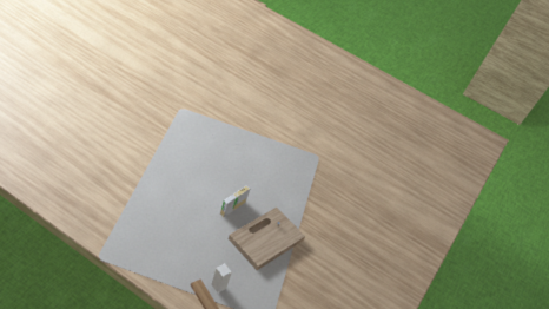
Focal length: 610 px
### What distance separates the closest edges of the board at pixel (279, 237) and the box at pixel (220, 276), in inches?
2.7 inches

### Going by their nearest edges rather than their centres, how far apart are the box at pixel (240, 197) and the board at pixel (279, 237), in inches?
1.7 inches

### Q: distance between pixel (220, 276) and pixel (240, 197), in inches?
7.7 inches

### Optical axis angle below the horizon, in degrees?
45°

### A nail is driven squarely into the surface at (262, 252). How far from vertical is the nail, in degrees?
0°

